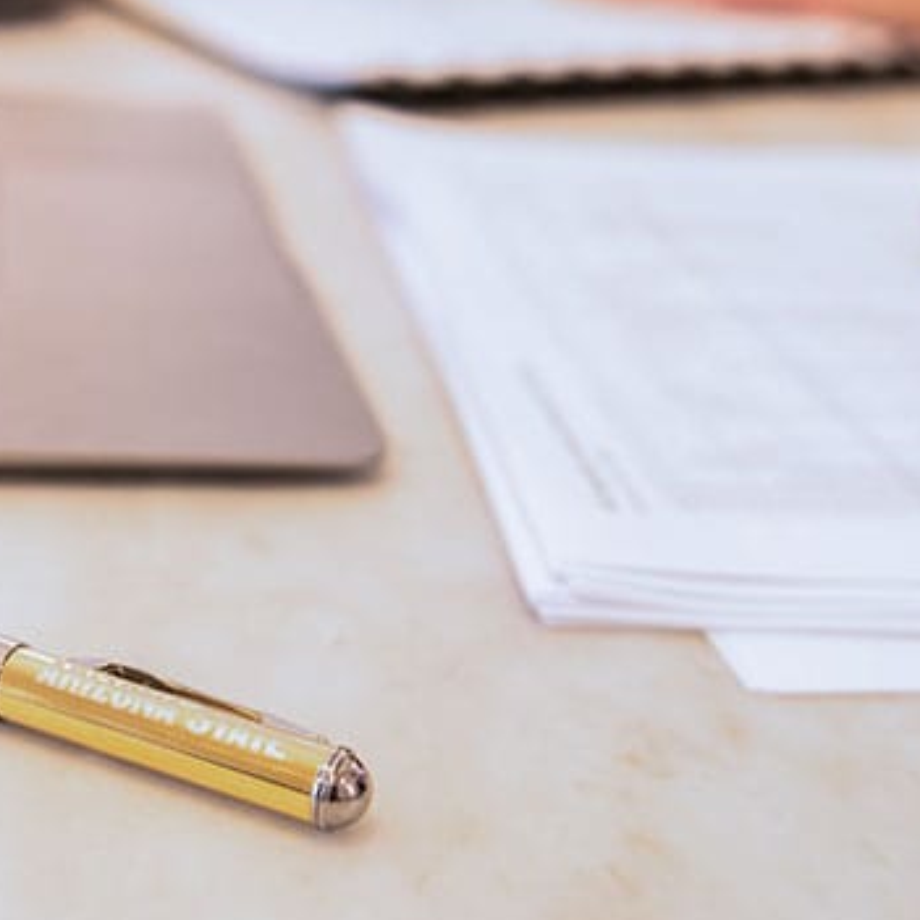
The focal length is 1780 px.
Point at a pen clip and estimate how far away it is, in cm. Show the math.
Pixel: (205, 698)
Opposite edges: (95, 664), (326, 740)
Apparent size = √((326 − 95)² + (740 − 664)²) = 243 px
Actual size ≈ 3.5 cm
Depth = focal length × actual size / apparent size = 1780 × 3.5 / 243 = 25.6 cm
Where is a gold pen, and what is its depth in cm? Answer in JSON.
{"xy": [22, 688], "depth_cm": 25.2}
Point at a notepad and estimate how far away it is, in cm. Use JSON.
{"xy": [480, 30], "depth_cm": 58.0}
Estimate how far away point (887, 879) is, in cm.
24.3
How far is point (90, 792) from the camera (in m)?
0.25
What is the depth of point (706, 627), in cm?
28.5
